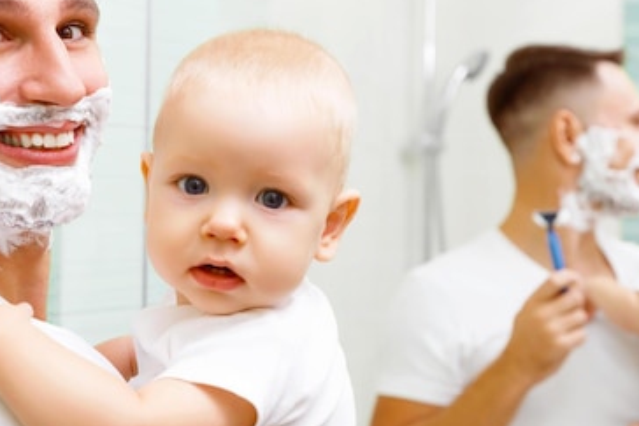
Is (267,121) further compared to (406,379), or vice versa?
(406,379)

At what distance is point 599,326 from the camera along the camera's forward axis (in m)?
1.88

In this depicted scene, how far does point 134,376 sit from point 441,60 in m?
1.58

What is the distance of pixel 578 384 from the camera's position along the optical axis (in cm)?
186

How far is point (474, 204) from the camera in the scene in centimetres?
257

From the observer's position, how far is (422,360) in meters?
1.84

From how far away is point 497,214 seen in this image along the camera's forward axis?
2546 mm

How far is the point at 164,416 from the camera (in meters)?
0.82

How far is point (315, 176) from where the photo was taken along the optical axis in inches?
37.7

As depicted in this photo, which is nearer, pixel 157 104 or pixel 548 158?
pixel 157 104

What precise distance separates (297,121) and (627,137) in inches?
42.6

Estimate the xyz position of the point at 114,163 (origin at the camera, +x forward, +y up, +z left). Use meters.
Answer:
(1.45, 0.06, 0.23)

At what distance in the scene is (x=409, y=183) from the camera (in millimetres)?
2390

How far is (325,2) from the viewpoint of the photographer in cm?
208

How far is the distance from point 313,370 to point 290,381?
0.03 metres

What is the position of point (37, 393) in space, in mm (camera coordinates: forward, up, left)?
(778, -111, 173)

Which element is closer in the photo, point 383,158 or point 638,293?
point 638,293

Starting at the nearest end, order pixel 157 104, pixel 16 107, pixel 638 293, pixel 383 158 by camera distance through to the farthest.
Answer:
pixel 16 107 → pixel 157 104 → pixel 638 293 → pixel 383 158

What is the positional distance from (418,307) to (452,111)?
0.78m

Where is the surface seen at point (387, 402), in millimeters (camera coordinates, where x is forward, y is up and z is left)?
(1867, -278, -99)

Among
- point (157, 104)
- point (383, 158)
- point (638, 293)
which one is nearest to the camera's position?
point (157, 104)

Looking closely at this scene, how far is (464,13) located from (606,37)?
11.3 inches

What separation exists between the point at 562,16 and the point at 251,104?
1688mm
